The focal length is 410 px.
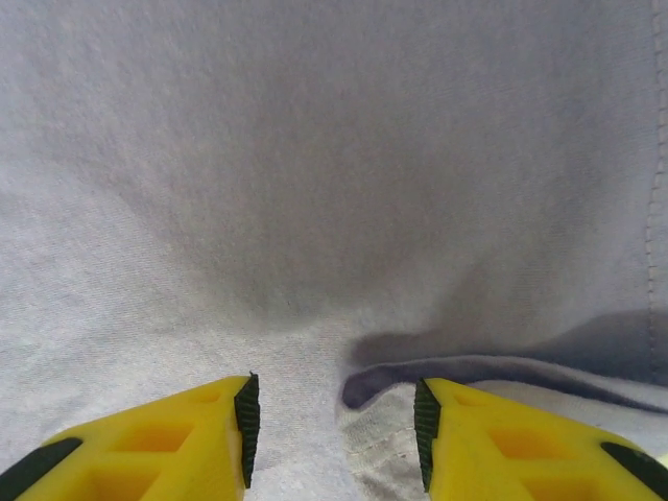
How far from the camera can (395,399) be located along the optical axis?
10.7 centimetres

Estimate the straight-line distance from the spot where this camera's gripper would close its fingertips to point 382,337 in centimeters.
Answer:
1.9

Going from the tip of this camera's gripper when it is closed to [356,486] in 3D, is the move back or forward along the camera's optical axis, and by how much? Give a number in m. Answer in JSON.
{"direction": "forward", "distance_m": 0.030}

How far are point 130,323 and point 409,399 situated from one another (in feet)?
0.258

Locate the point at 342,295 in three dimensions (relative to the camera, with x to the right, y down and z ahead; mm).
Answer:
(3, 11, 102)

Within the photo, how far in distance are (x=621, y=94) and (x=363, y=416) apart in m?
0.094

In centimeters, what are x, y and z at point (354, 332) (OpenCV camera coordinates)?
(0.6, 2.1, 10.5)

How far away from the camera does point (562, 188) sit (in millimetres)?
85

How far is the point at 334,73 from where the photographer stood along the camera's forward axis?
83mm

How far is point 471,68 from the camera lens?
0.079 meters

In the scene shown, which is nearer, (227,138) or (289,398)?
(227,138)

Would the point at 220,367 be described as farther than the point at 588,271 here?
Yes

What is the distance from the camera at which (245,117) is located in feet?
0.291

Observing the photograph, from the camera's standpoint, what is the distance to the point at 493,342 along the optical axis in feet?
0.330

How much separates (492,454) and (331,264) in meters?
0.053

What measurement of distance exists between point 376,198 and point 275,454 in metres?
0.085

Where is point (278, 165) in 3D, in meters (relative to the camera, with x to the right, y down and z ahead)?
(-0.012, -0.019, 0.092)

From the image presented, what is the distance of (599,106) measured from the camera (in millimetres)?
79

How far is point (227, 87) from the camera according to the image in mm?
87

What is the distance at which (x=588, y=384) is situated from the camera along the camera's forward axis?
0.098 metres

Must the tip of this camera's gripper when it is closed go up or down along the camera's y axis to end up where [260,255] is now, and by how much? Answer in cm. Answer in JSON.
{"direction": "up", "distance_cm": 3.2}

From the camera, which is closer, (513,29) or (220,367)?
(513,29)

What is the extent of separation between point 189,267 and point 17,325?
0.202 feet

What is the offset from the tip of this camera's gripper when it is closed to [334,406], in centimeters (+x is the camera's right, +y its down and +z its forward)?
(-0.1, 1.0, 2.1)

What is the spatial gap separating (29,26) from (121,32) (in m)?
0.021
